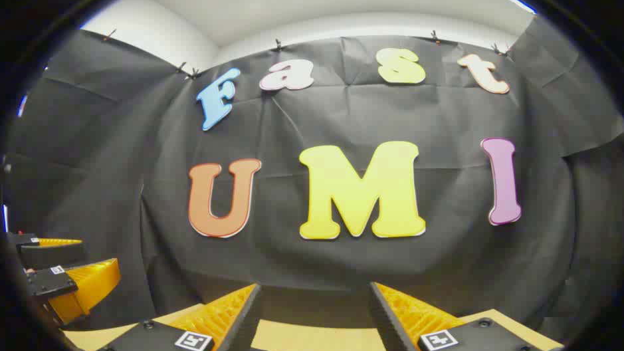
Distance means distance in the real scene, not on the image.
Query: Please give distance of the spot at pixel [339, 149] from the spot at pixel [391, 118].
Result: Just about 0.224 metres.
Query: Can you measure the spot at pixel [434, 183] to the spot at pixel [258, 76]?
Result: Straight line: 0.842 metres.
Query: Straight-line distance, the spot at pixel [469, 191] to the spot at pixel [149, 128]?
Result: approx 1.201 metres
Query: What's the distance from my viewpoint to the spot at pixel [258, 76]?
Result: Roughly 0.834 metres.
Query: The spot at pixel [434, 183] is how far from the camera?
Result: Roughly 0.569 metres from the viewpoint.
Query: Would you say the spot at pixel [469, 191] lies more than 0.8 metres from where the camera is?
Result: No
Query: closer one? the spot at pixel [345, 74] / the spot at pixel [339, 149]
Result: The spot at pixel [339, 149], I think.
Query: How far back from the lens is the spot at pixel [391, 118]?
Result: It's about 0.670 metres away.
